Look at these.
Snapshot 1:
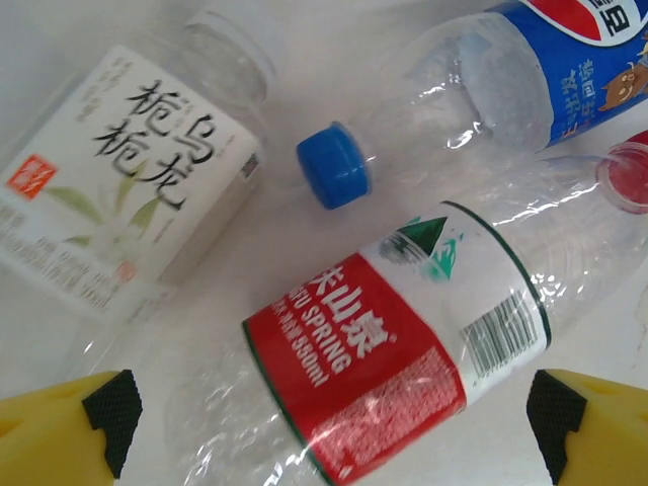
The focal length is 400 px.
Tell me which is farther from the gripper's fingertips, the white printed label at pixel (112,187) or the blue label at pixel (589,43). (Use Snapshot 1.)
The blue label.
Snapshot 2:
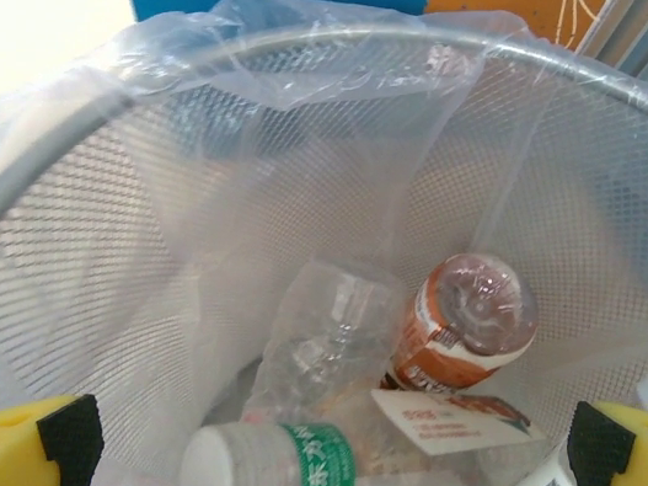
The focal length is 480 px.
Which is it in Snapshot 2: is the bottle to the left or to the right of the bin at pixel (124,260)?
Right.
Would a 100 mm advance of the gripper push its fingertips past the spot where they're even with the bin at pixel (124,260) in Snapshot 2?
Yes.
